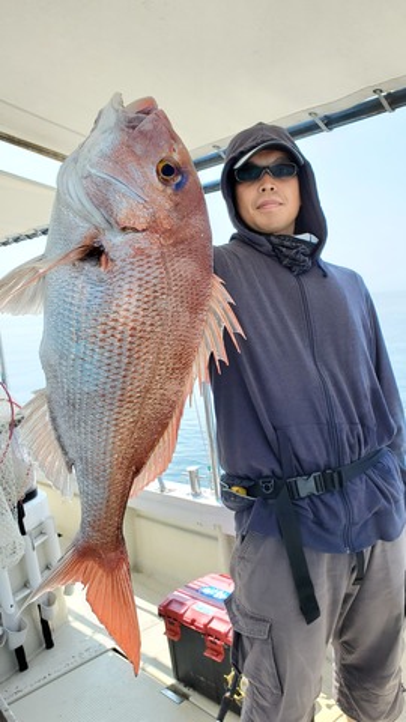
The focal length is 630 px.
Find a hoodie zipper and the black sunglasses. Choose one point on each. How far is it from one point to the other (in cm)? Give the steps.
Hoodie zipper: pixel (327, 399), depth ≈ 121.1 cm
Black sunglasses: pixel (259, 172), depth ≈ 130.1 cm
Offset across the image ≈ 48.1 cm
Depth offset = 130.1 - 121.1 = 9.0 cm
Straight-line distance = √(offset across the image² + depth offset²) = √(48.1² + 9.0²) = 48.9 cm
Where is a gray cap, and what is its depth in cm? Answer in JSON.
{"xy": [271, 145], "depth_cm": 128.3}
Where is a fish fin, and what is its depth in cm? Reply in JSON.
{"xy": [197, 372], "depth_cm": 96.8}
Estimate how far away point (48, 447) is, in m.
0.929
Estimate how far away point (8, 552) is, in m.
1.718
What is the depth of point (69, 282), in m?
0.888
